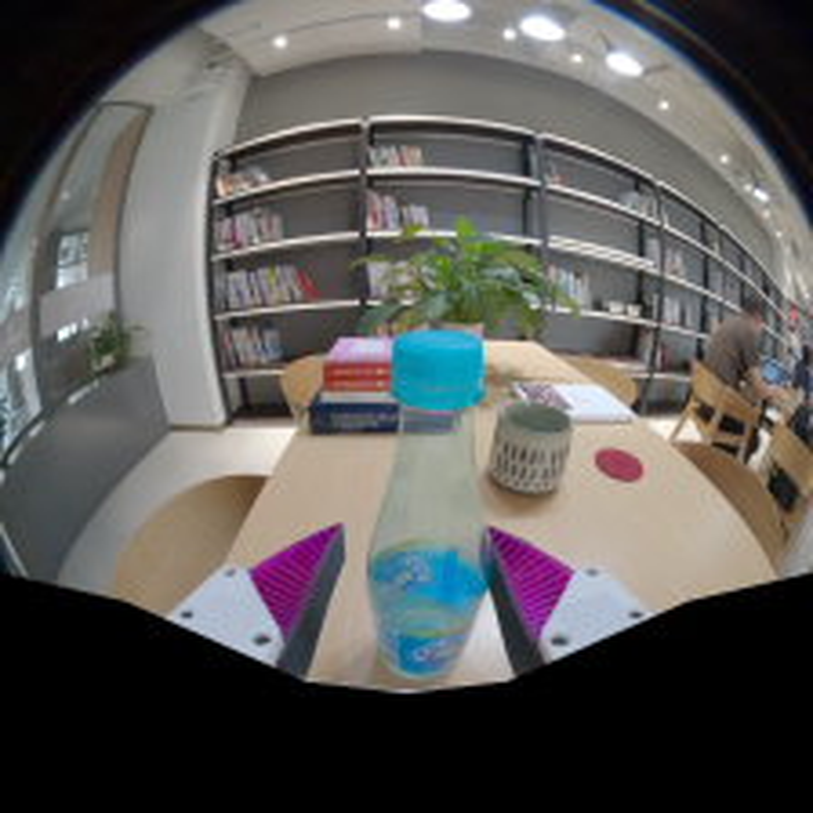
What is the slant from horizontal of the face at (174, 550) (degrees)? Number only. 60
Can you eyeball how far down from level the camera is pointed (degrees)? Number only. 24
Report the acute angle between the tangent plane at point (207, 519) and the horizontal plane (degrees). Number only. 61
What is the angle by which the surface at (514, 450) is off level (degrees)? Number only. 88
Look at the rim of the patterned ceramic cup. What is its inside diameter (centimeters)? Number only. 8.7
